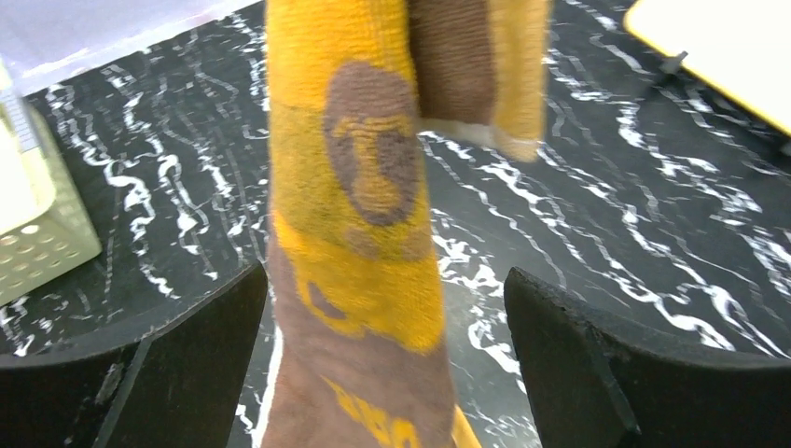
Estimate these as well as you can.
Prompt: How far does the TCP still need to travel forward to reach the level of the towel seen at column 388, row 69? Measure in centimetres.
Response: 0.8 cm

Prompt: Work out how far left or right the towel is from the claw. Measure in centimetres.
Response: 0.2 cm right

